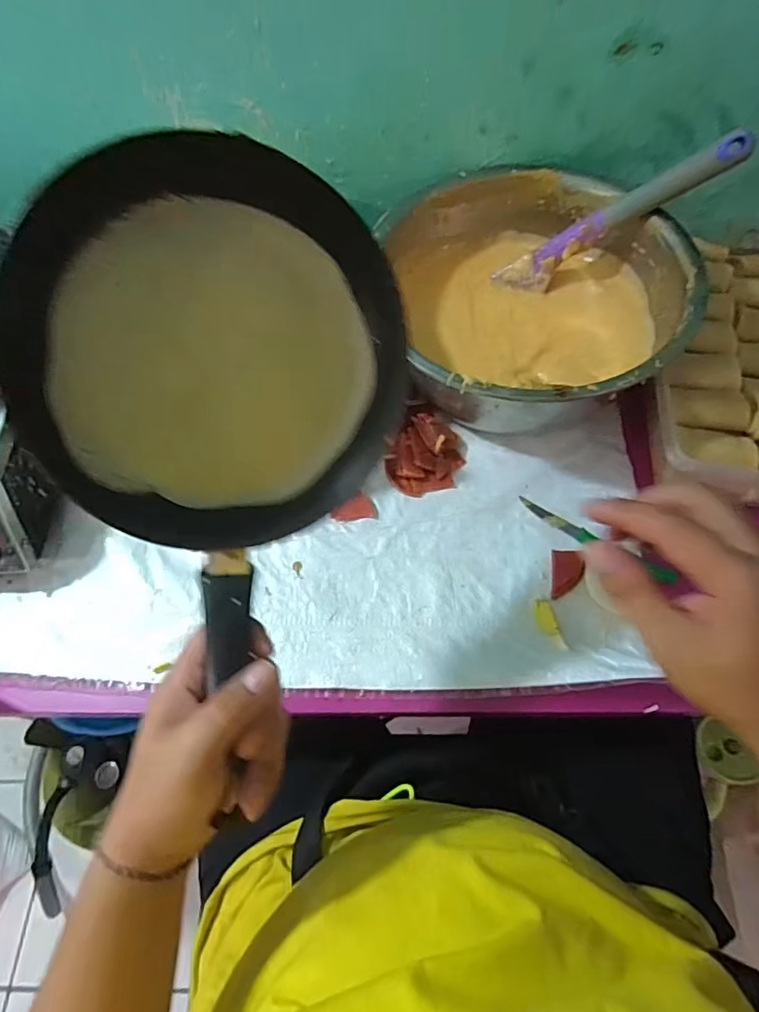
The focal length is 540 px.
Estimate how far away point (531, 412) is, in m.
0.499
